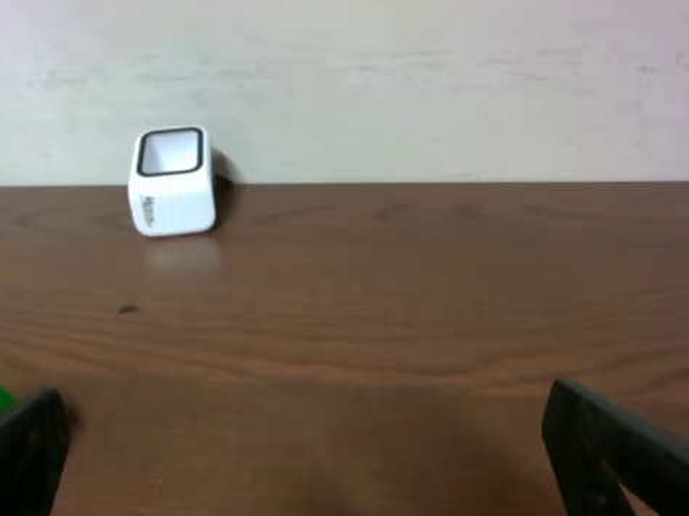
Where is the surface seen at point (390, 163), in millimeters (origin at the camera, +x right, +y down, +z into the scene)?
(56, -117, 597)

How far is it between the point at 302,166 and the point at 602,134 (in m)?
0.349

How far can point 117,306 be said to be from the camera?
39.7 centimetres

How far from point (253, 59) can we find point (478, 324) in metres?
0.385

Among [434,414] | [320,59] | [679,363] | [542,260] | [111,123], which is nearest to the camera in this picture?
[434,414]

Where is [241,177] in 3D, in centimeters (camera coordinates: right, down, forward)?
(-13.7, -10.7, 61.6)

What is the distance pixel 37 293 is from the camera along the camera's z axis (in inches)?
16.25

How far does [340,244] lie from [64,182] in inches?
16.89

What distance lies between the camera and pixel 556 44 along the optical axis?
1.701 feet

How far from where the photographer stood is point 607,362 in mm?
341

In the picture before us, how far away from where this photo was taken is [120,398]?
0.309m

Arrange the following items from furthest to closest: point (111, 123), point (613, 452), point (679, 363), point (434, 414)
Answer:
point (111, 123), point (679, 363), point (434, 414), point (613, 452)

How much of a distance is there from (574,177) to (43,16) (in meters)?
0.661

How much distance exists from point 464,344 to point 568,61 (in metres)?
0.357

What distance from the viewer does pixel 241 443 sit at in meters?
0.281

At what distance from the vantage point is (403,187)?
0.598 meters

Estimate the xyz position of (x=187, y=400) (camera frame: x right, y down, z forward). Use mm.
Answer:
(-105, 95, 308)

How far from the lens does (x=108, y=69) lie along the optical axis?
549mm

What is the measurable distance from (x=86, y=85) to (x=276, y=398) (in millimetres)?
485

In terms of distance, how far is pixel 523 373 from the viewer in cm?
33.2

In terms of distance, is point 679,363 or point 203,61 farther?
point 203,61

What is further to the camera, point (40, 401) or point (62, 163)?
point (62, 163)

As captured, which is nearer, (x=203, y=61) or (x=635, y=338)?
(x=635, y=338)
